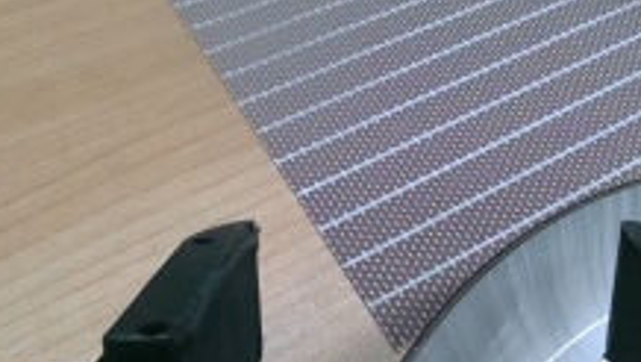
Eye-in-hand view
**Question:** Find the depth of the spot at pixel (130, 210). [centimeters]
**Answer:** 18.3cm

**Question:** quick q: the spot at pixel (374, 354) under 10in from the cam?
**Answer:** yes

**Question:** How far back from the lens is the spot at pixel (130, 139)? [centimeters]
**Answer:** 20.3cm

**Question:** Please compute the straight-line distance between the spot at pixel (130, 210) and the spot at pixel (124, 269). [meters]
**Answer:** 0.020m

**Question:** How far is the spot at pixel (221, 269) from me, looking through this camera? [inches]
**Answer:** 3.4in

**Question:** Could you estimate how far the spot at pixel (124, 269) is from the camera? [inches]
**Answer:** 6.7in

